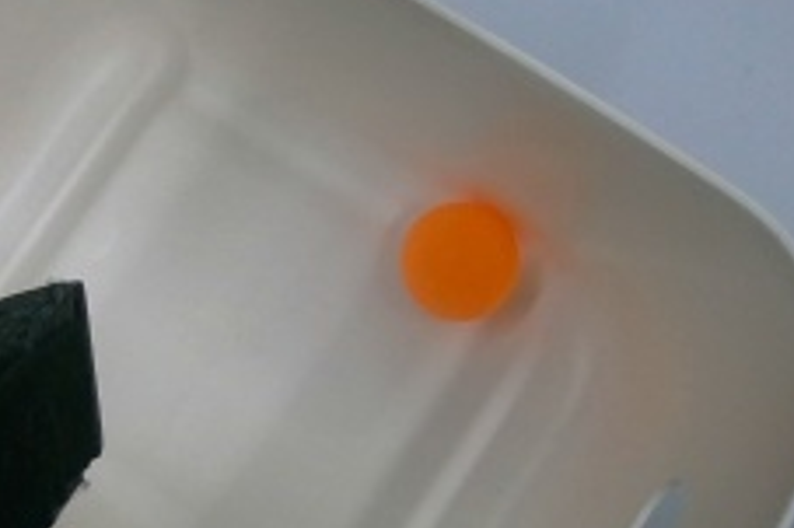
the small orange ball measured width ... 3.8 cm
camera-to-small orange ball distance ... 25.3 cm
